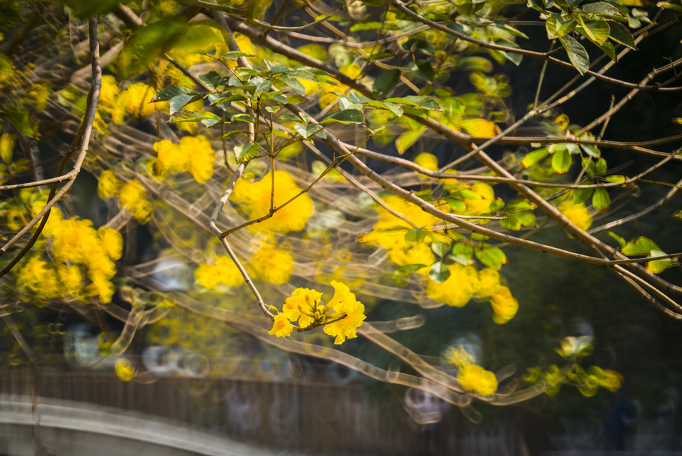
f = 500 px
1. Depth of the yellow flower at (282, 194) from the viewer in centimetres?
80.9
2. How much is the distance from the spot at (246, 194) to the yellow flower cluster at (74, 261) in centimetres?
33.4
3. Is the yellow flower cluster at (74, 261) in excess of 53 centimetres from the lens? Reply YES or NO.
YES
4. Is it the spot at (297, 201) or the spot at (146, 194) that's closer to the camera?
spot at (297, 201)
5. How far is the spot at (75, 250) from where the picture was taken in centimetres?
85.1
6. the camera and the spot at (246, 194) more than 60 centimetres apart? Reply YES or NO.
YES
